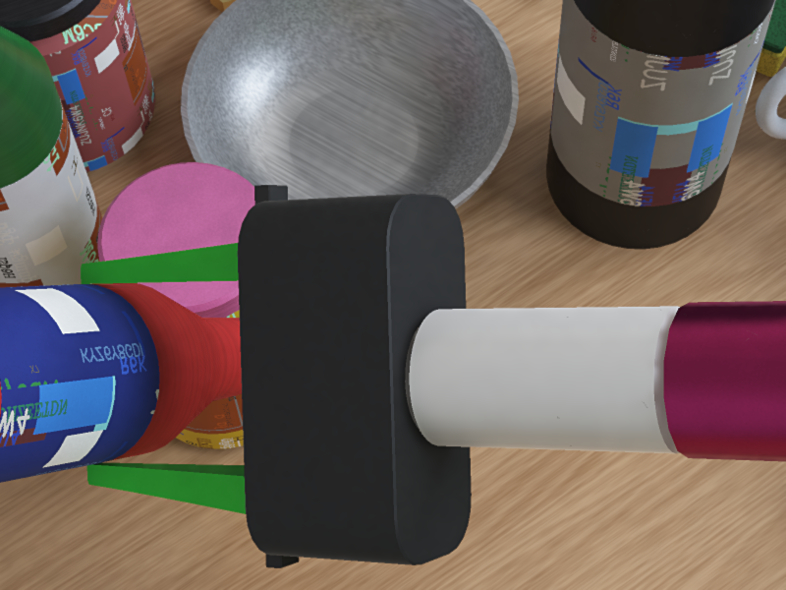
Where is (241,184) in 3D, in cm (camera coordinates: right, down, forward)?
(-6.1, -4.5, 65.9)

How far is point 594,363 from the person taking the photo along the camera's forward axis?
439 millimetres

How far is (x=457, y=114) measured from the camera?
823mm

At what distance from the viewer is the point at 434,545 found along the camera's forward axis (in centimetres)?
48.4

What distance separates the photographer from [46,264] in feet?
2.391

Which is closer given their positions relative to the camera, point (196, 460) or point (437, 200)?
point (437, 200)

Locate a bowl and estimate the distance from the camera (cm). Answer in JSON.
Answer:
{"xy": [353, 96], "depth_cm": 83.8}

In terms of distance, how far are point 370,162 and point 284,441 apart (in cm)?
35.6

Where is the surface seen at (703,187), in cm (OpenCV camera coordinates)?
(14.5, -5.0, 76.0)

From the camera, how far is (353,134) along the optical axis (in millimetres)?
827

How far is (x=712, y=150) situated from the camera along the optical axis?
73.3 cm

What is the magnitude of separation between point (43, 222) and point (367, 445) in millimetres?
287

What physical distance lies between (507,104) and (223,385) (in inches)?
10.44

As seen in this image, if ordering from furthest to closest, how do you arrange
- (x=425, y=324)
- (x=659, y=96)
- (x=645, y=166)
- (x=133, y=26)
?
(x=133, y=26), (x=645, y=166), (x=659, y=96), (x=425, y=324)

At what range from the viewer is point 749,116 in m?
0.830

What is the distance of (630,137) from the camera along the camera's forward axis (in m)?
0.713

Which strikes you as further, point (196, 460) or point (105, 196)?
point (105, 196)

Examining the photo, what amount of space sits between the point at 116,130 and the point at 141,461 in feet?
0.552
